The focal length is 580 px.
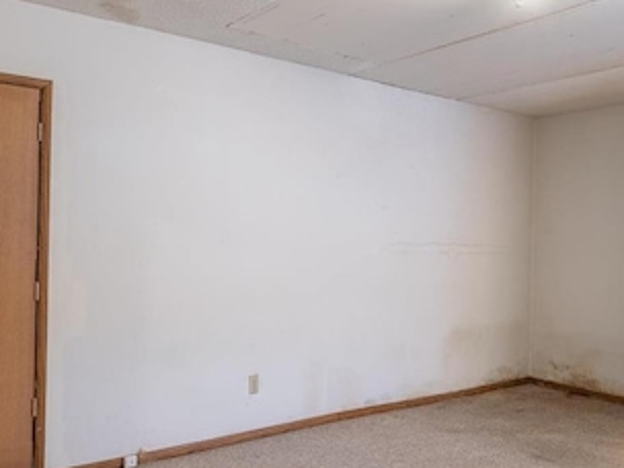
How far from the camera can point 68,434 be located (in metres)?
2.95

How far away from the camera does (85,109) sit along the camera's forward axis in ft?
9.82

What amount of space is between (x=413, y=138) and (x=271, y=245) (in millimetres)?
1663

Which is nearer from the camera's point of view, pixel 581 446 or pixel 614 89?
pixel 581 446

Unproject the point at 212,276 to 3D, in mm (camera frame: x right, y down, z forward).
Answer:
(-632, 258, 3546)

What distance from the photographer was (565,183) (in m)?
5.66

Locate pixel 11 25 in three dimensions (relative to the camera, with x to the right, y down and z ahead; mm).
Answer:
(-1526, -1056, 2736)

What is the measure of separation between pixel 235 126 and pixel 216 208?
55cm

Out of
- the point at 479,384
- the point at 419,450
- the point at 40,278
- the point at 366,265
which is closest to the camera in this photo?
the point at 40,278

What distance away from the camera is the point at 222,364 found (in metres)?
3.60

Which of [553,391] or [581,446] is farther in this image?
[553,391]

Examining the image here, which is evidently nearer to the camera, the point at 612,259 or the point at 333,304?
the point at 333,304

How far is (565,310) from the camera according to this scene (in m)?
5.65

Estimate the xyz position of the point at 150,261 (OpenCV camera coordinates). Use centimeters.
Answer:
(-94, 16, 326)

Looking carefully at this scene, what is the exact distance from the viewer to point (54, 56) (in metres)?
2.88

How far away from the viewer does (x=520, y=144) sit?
227 inches

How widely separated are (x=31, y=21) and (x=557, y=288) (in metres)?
4.92

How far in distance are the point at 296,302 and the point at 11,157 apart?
206 centimetres

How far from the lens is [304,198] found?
13.3ft

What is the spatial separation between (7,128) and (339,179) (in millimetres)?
2314

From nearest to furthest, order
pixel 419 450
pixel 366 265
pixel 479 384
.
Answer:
pixel 419 450 → pixel 366 265 → pixel 479 384

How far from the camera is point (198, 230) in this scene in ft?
11.4

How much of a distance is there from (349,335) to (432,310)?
36.8 inches
